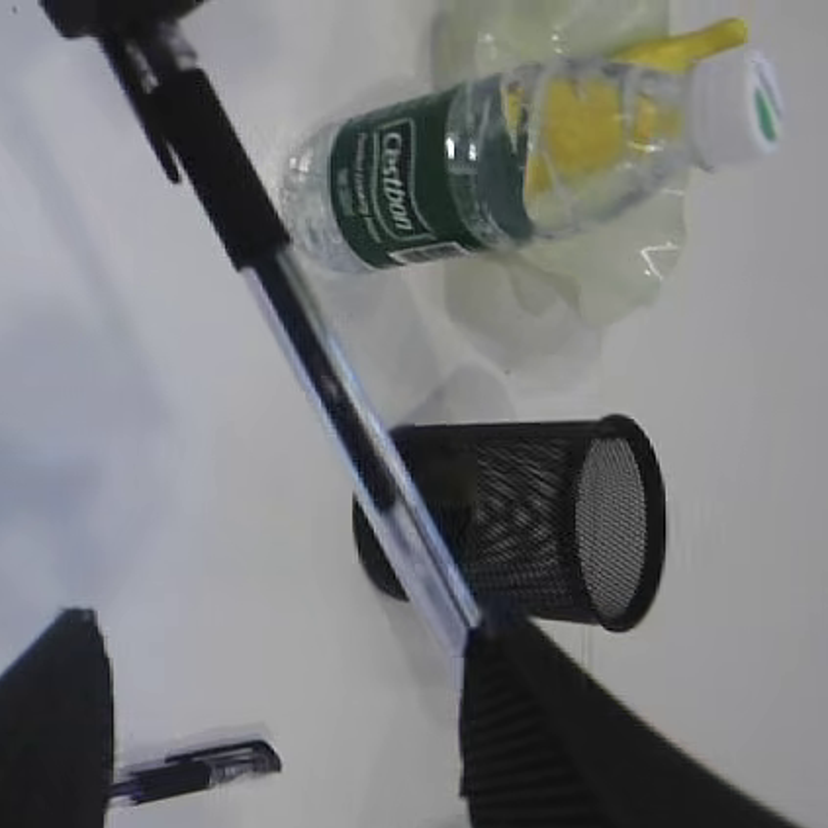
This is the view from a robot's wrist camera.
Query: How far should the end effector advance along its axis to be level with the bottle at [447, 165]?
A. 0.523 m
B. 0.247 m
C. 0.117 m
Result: B
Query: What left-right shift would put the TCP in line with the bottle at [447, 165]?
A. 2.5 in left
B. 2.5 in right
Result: B
